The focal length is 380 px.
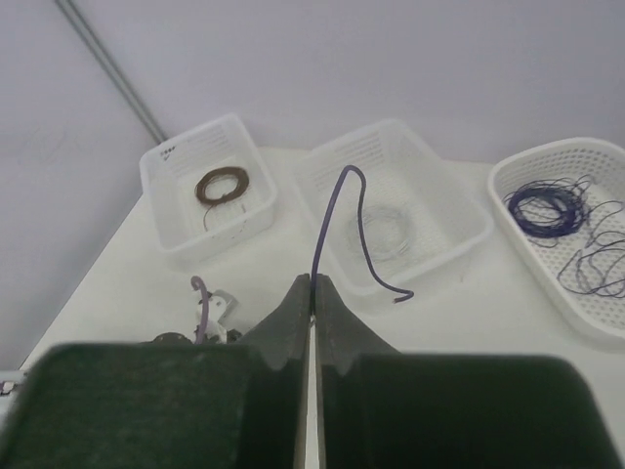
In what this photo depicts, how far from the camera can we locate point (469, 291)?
2.157 ft

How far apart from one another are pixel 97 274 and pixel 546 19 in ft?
3.256

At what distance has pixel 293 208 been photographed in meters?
0.859

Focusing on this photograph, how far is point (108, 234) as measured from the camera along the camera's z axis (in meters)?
1.011

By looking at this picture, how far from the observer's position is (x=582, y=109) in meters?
0.660

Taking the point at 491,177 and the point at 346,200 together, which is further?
the point at 346,200

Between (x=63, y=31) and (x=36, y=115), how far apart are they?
0.637 feet

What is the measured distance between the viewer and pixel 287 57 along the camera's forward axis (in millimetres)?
760

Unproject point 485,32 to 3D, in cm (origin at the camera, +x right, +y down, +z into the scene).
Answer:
(27.1, -32.0, 60.6)

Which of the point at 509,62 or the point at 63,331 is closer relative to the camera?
the point at 509,62

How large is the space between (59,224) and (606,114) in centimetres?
113.7

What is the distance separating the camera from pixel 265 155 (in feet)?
3.239

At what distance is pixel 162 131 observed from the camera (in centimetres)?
109.7

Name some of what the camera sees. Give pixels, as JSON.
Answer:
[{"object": "purple cable", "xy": [327, 220]}]

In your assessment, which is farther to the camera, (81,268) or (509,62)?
(81,268)

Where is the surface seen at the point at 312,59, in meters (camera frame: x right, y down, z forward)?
(-0.008, -0.342, 0.746)

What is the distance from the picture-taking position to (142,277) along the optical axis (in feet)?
2.749

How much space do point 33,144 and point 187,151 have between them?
12.62 inches
